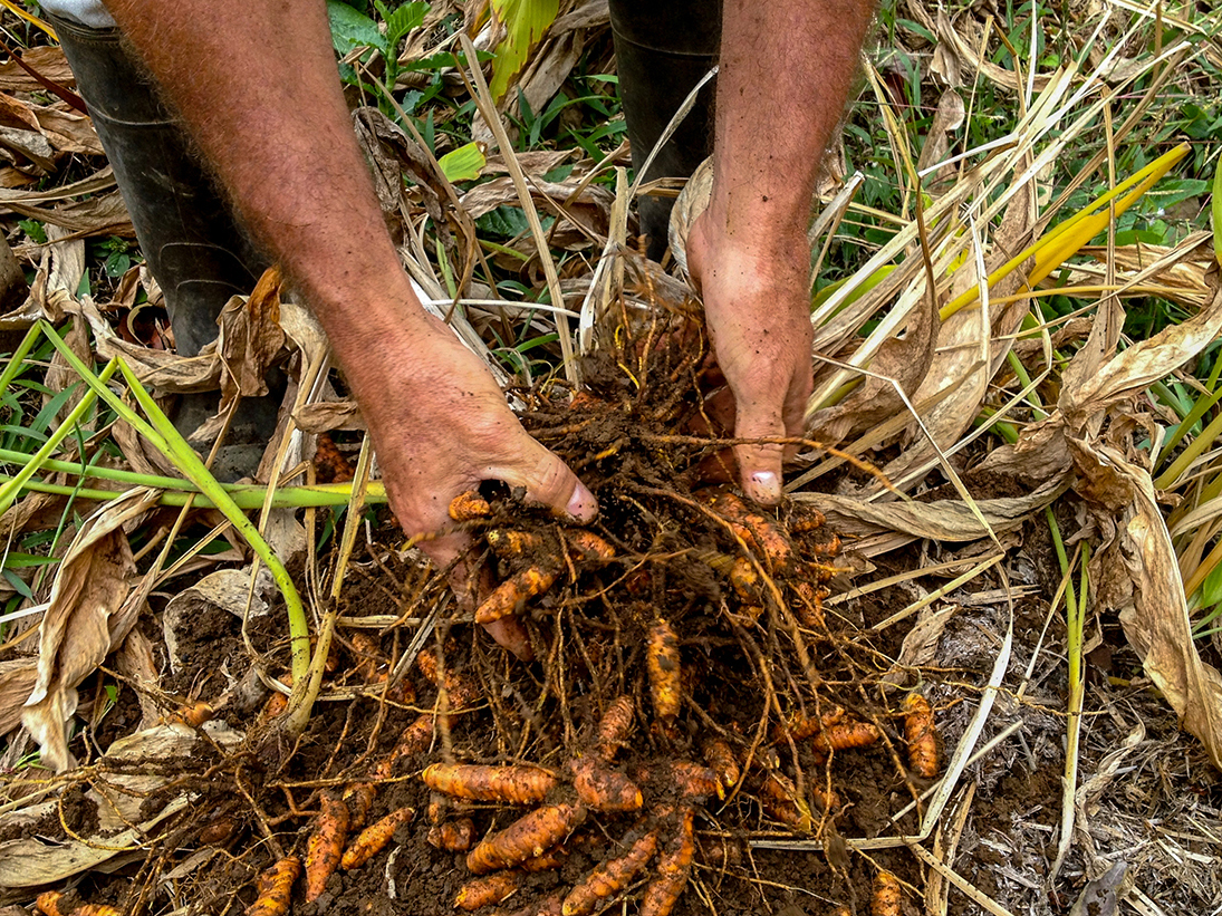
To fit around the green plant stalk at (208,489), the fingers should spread 11 mm.
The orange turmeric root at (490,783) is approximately 16 mm in width.
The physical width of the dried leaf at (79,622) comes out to 39 mm.
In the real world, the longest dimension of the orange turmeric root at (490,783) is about 61 mm.
